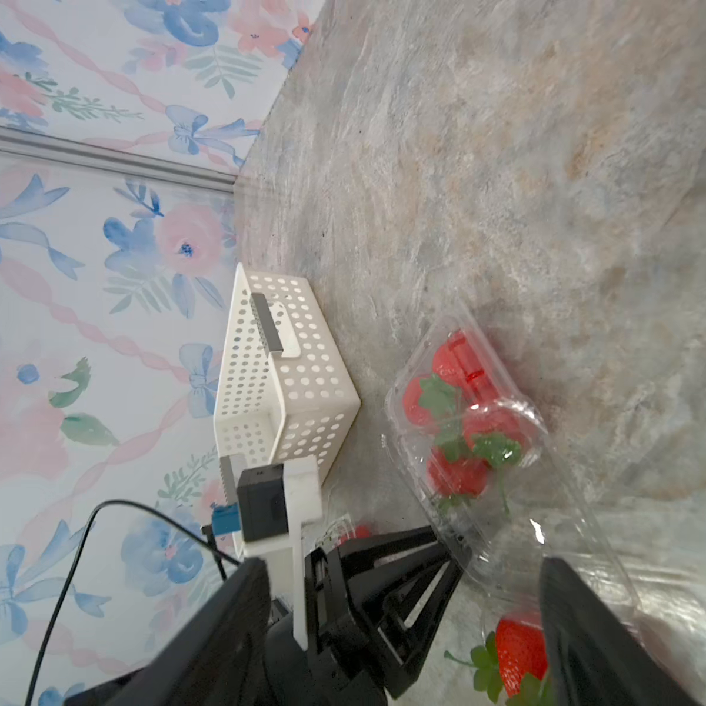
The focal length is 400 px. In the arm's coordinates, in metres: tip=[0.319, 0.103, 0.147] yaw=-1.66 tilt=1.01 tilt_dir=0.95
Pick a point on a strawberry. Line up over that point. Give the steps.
Strawberry: pixel (519, 640)
Where the gripper would land: (665, 473)
Gap right in the image: about -0.055 m
Gap up in the image: about -0.090 m
Image right, in the arm's axes = (cos(yaw), sin(yaw)) = (cos(-1.66), sin(-1.66)) = (-0.089, -0.996)
Image up, in the arm's axes = (-sin(yaw), cos(yaw)) = (0.996, -0.089)
Move = gap right * image right + gap up * image up = -0.055 * (-0.089, -0.996) + (-0.090) * (0.996, -0.089) = (-0.085, 0.063) m
Goal = tip + move = (0.319, 0.103) + (-0.085, 0.063) = (0.234, 0.166) m
Length of the move = sqrt((-0.085)^2 + 0.063^2) = 0.106 m
Lined up to begin with (within 0.02 m)? 0.106 >= 0.02, so no
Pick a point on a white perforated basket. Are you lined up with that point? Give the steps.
White perforated basket: pixel (288, 403)
Where the gripper would land: (665, 473)
Gap right in the image: about -0.271 m
Gap up in the image: about 0.004 m
Image right, in the arm's axes = (cos(yaw), sin(yaw)) = (cos(-1.66), sin(-1.66)) = (-0.089, -0.996)
Image up, in the arm's axes = (-sin(yaw), cos(yaw)) = (0.996, -0.089)
Move = gap right * image right + gap up * image up = -0.271 * (-0.089, -0.996) + 0.004 * (0.996, -0.089) = (0.028, 0.270) m
Goal = tip + move = (0.319, 0.103) + (0.028, 0.270) = (0.347, 0.373) m
Length of the move = sqrt(0.028^2 + 0.270^2) = 0.271 m
Lined up (within 0.02 m)? 0.271 >= 0.02, so no
